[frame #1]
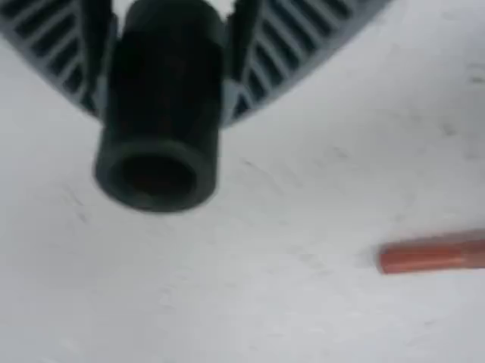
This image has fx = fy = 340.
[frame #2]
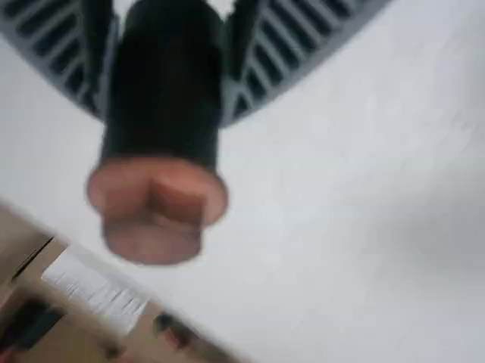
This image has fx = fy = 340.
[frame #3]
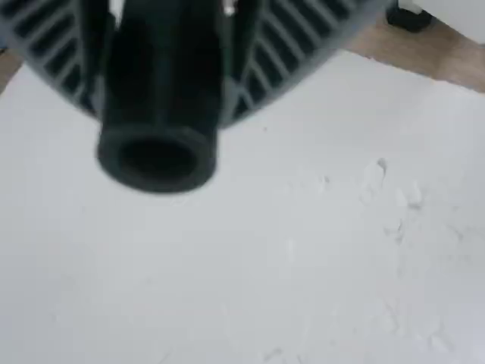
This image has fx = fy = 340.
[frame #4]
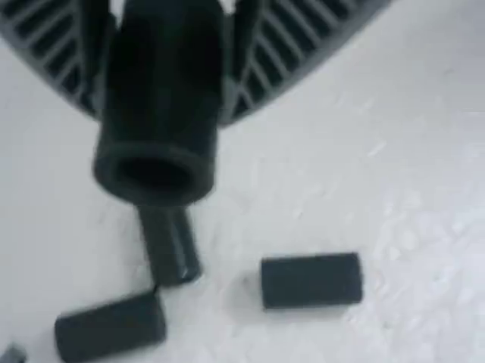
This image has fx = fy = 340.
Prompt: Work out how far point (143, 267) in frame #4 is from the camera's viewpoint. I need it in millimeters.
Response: 256

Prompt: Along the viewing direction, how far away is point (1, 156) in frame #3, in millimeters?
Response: 236

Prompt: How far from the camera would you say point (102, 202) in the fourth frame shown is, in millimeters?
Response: 248

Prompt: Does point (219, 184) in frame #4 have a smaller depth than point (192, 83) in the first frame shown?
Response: no

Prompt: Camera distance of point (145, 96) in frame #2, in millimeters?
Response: 100

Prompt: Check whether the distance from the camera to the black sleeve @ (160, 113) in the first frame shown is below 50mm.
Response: no

